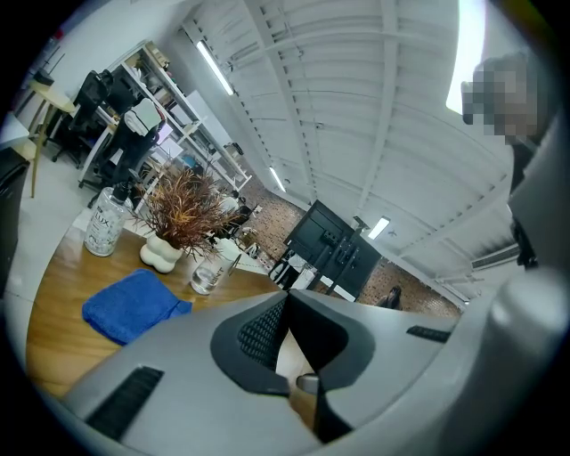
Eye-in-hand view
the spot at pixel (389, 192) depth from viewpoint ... 6.9 ft
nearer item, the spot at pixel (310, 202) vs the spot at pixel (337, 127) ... the spot at pixel (337, 127)
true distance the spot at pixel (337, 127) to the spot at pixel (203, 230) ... 7.9 ft
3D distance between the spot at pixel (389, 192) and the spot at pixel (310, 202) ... 8.8 ft
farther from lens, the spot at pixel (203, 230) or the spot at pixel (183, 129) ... the spot at pixel (183, 129)
